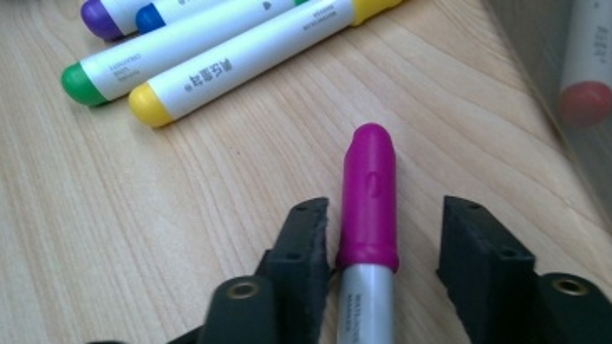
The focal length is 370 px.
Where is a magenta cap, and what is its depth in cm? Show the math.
Pixel: (369, 220)
Endpoints: (342, 197), (394, 197)
Span in pixels = 394 - 342 = 52 px
Physical span ~ 1.3 cm
Depth = focal length * physical span / span in pixels = 370 * 1.3 / 52 = 9.2 cm
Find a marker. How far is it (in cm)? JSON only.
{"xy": [203, 78], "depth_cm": 12.5}
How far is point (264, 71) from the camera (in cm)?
13.8
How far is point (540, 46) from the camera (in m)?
0.13
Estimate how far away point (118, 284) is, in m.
0.11
